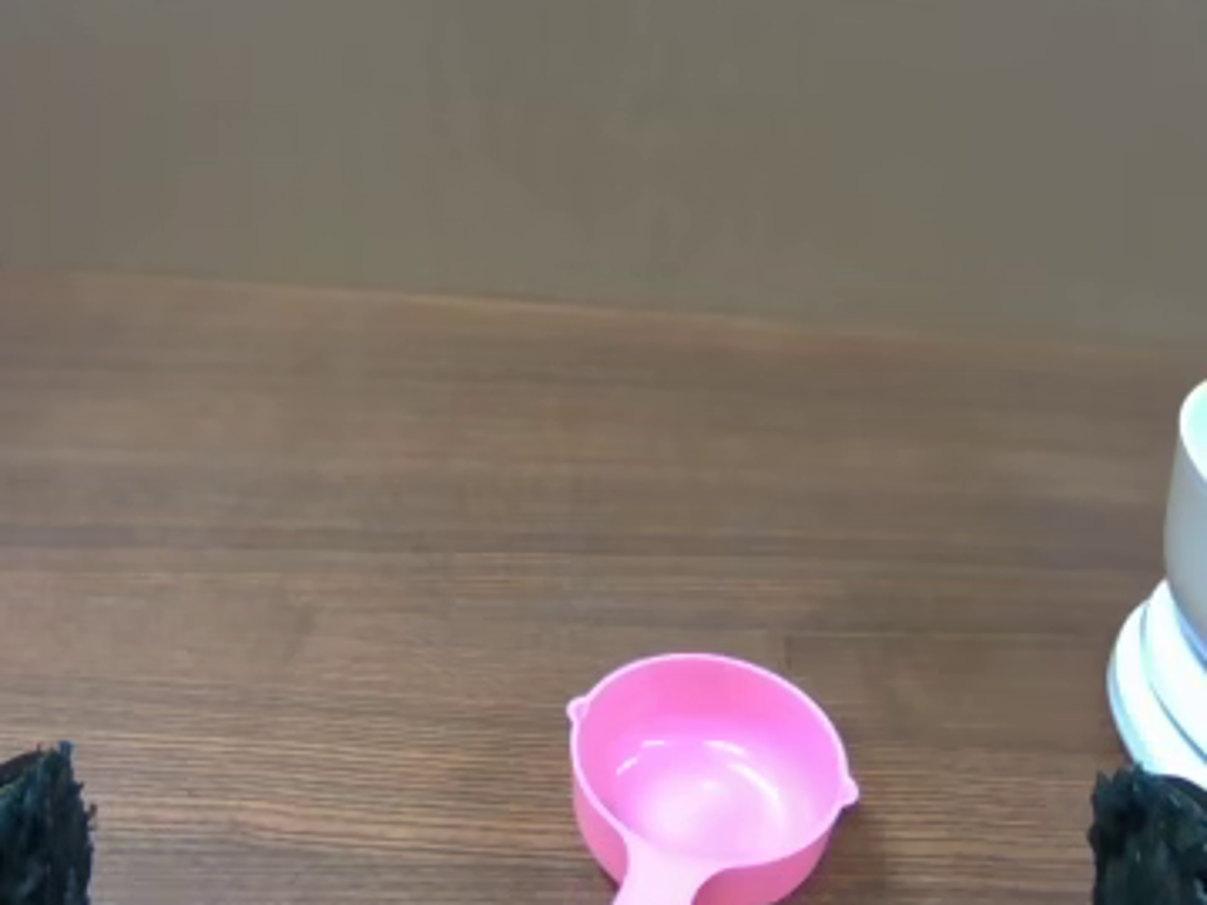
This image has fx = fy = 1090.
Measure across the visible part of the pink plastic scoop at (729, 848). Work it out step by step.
Actual size ≈ 5.7 cm
Opposite edges: (589, 842), (820, 852)
Size in pixels = √((820 - 589)² + (852 - 842)²) = 231 px
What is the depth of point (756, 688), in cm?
31.6
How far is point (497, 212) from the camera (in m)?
0.602
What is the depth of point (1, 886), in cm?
8.2
